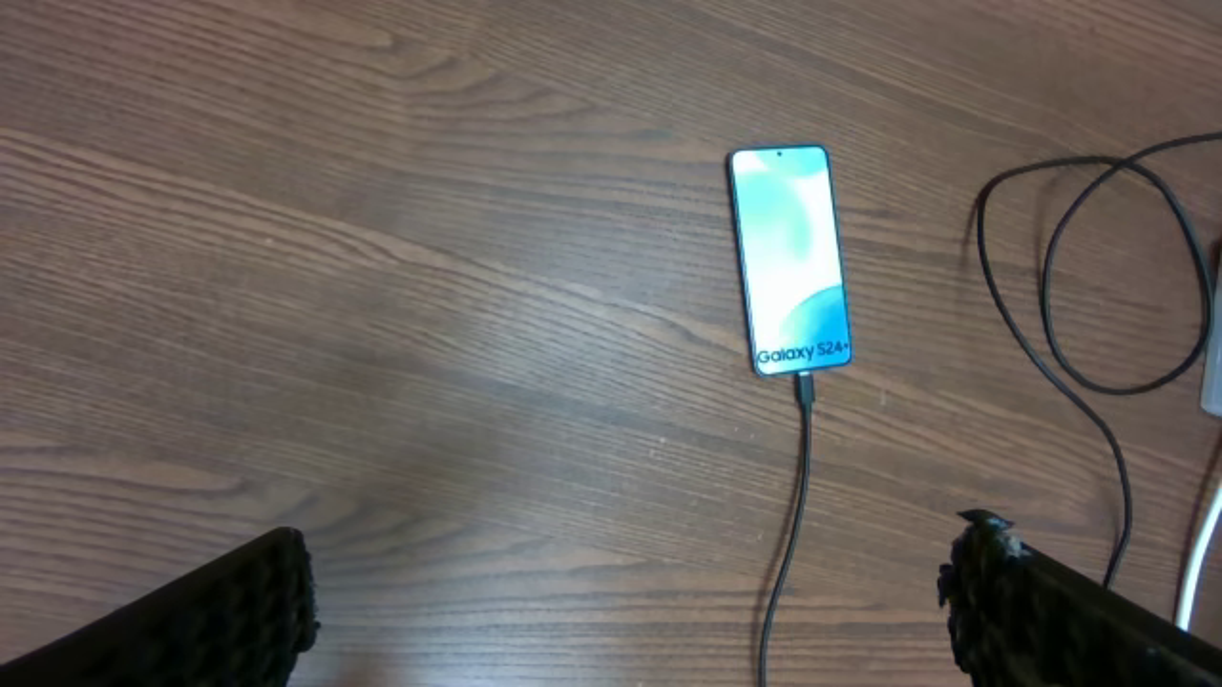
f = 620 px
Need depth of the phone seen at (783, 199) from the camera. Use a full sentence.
Looking through the camera, the phone seen at (783, 199) is about 42.9 cm away.
